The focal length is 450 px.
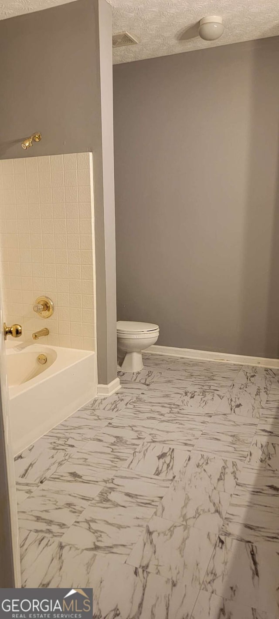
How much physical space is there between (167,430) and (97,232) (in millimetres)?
1251

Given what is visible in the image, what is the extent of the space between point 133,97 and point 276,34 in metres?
1.15

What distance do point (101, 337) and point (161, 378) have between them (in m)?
0.65

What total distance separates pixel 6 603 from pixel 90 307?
1.89m

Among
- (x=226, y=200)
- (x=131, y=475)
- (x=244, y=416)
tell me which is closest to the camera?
(x=131, y=475)

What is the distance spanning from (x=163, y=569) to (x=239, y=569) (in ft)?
0.81

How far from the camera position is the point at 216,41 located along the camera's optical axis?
10.5 ft

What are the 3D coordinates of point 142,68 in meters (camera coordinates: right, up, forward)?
(0.02, 1.92, 3.57)

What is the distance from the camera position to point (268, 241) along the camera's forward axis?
335 centimetres

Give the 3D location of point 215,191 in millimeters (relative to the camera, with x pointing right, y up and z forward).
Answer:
(591, 919, 3471)

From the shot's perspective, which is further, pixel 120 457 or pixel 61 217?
pixel 61 217

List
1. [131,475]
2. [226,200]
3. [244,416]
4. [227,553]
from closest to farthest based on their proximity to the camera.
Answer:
[227,553], [131,475], [244,416], [226,200]

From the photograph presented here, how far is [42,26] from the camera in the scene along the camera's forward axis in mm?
2684

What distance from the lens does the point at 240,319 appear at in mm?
3523

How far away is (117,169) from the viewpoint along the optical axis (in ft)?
12.5

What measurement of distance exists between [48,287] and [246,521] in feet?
6.19

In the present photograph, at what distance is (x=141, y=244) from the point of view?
3816 mm

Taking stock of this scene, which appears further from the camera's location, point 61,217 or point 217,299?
point 217,299

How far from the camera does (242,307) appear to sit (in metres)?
3.50

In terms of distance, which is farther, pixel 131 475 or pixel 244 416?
pixel 244 416

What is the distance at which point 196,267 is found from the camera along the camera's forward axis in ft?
11.9

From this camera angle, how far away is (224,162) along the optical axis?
340cm

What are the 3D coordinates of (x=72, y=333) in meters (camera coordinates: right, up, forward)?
(-0.44, -0.16, 2.93)
